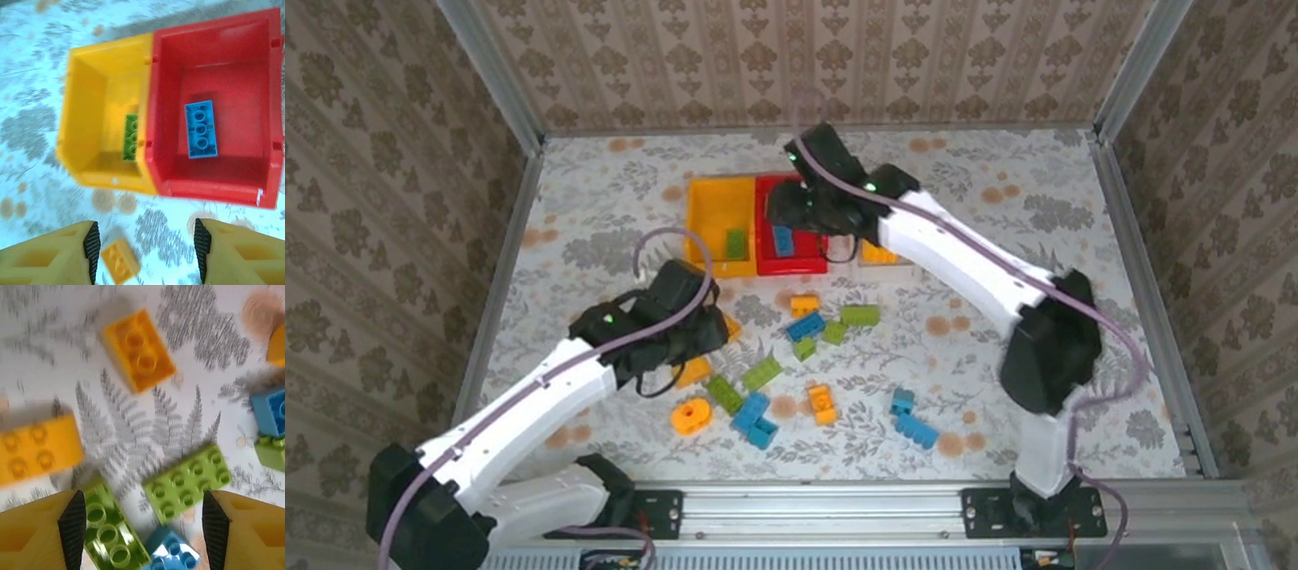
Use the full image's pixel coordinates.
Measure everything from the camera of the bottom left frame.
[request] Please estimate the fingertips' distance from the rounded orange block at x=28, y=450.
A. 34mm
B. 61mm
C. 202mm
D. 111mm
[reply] D
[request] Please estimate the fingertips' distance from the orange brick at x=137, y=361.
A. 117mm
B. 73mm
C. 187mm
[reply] A
